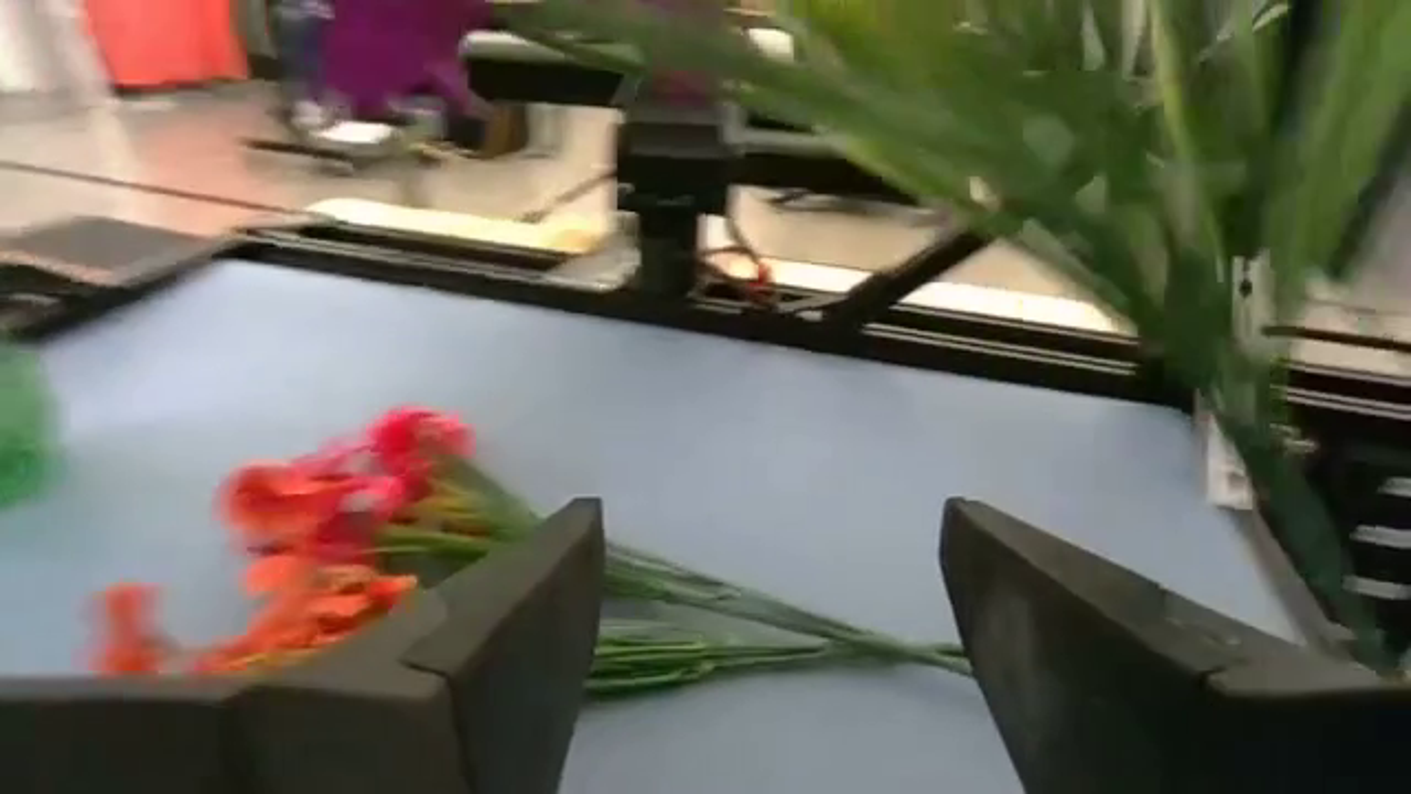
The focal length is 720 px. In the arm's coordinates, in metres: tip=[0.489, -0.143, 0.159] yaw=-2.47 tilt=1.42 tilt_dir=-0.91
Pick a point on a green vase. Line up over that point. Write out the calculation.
Green vase: at (27, 398)
Going straight down, the gripper lands: below the picture
Error right in the picture ≈ -0.318 m
Error up in the picture ≈ 0.202 m
Picture right, in the arm's axes = (cos(yaw), sin(yaw)) = (cos(-2.47), sin(-2.47)) = (-0.783, -0.622)
Picture up, in the arm's axes = (-sin(yaw), cos(yaw)) = (0.622, -0.783)
Move = error right × picture right + error up × picture up = -0.318 × (-0.783, -0.622) + 0.202 × (0.622, -0.783) = (0.375, 0.040) m
Goal = tip + move = (0.489, -0.143) + (0.375, 0.040) = (0.864, -0.103) m
Distance to move = √(0.375² + 0.040²) = 0.377 m
Lined up before moving (within 0.02 m)? 0.377 ≥ 0.02, so no
